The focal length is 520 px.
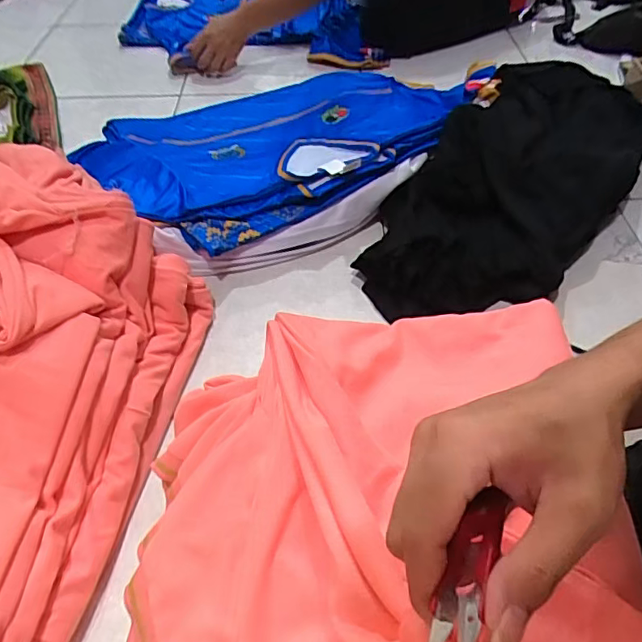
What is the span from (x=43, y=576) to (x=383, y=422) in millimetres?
322

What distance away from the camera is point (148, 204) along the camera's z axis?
0.753 meters

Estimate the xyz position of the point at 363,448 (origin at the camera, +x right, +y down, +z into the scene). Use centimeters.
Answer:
(3.1, 9.1, 37.4)

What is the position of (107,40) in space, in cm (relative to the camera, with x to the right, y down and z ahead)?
(-50.9, -67.0, 124.7)

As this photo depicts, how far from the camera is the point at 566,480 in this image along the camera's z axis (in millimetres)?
218

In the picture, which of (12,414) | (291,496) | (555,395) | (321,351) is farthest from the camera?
(12,414)

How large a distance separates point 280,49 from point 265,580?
117.7 cm

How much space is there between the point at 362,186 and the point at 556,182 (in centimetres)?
28.0

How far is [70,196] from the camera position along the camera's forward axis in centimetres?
58.4

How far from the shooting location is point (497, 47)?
1.290 meters

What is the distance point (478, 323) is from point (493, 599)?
29.6 centimetres

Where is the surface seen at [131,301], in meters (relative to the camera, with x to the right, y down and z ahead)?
(-0.220, -0.023, 0.613)

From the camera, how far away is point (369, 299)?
73.6 centimetres

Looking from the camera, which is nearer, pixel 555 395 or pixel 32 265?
pixel 555 395

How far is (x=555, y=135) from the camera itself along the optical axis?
0.843 m

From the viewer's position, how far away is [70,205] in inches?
22.67

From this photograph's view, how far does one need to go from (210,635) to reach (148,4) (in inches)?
56.59

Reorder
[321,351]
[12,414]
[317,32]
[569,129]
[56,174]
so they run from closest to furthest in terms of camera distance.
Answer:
[321,351]
[12,414]
[56,174]
[569,129]
[317,32]

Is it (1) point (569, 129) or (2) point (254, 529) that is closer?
(2) point (254, 529)

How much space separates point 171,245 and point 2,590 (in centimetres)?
46.2

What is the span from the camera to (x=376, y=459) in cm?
37.6

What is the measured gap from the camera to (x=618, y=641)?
29.2 centimetres

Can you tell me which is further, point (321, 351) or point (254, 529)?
point (321, 351)
